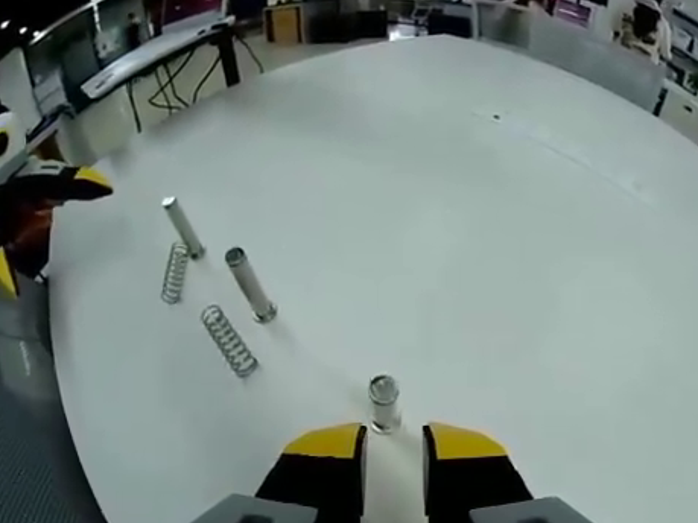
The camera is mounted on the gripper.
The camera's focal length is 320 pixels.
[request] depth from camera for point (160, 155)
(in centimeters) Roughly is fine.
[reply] Estimated at 40 centimeters.
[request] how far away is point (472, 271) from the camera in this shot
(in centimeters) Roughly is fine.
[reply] Point (472, 271) sits about 21 centimeters away.
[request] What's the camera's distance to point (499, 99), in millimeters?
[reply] 443 millimeters or so.
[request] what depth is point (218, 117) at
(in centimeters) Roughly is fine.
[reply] Around 46 centimeters.
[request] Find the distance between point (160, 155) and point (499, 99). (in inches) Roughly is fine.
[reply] ~21 inches
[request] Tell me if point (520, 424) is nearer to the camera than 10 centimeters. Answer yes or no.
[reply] no
